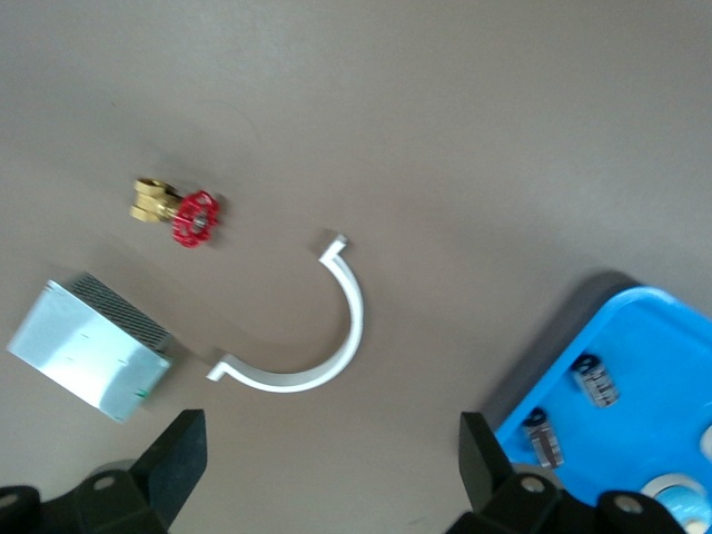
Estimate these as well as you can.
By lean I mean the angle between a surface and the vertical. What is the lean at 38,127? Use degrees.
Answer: 90°
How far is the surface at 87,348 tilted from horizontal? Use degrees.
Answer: 1°
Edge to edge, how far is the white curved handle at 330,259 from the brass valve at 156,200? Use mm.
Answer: 124 mm
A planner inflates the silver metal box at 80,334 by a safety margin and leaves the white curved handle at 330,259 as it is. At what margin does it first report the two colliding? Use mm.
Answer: 36 mm
